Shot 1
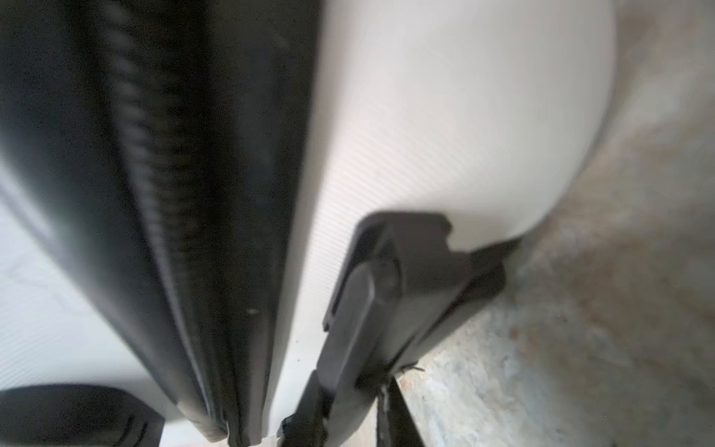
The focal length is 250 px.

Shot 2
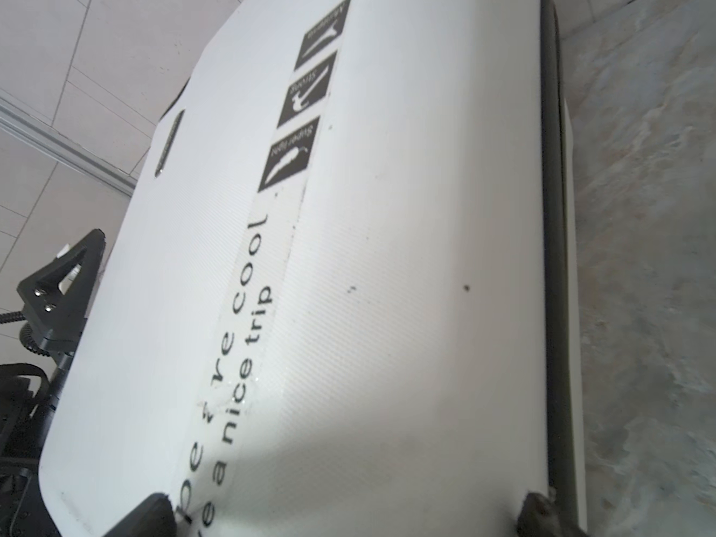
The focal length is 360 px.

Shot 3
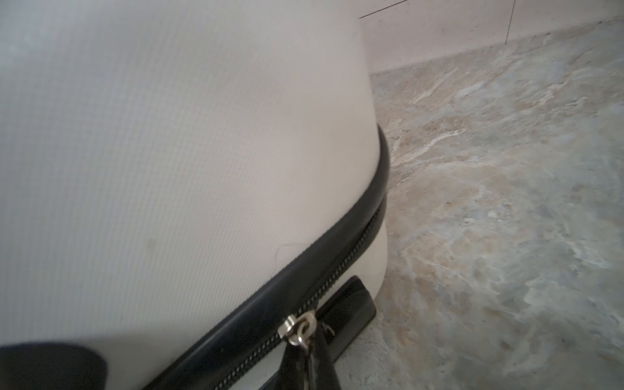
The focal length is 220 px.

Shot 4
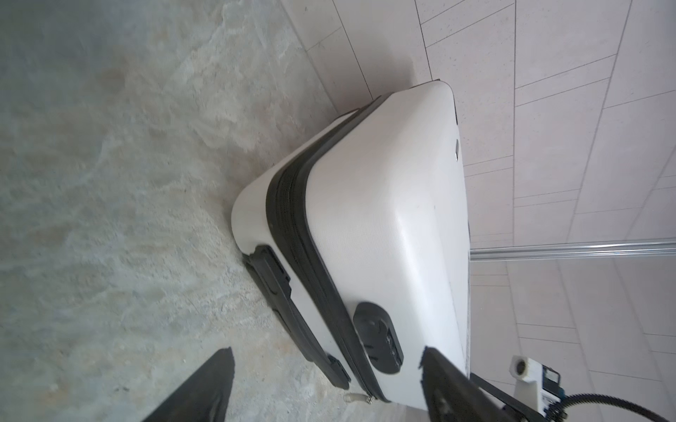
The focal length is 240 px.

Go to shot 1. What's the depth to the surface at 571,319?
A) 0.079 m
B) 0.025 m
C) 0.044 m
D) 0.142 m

A

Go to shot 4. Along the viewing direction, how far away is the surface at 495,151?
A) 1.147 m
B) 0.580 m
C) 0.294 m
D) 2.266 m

B

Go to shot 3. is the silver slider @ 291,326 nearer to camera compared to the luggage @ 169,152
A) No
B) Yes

A

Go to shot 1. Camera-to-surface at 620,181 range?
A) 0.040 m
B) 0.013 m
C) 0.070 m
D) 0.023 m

C

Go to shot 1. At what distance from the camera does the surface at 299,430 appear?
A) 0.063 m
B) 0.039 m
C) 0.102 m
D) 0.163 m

A

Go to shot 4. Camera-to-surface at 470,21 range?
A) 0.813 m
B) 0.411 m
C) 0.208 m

B

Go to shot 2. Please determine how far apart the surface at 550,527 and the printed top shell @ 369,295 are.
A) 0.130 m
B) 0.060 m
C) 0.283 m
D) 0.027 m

B

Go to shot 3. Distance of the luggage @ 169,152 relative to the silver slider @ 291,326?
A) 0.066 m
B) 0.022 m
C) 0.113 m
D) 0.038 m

A

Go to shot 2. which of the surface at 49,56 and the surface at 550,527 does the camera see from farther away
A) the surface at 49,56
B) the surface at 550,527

A

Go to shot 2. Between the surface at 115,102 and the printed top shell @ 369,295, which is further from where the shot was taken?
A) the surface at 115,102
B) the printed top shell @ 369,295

A

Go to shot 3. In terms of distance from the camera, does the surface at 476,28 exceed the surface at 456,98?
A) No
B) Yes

B

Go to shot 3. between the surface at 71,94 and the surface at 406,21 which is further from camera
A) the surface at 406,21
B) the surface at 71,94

A

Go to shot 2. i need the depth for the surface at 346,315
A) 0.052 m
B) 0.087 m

B

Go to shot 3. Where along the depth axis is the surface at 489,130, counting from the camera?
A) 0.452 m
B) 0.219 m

B

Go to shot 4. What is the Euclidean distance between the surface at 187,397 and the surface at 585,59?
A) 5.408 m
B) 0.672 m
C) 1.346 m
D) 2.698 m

B

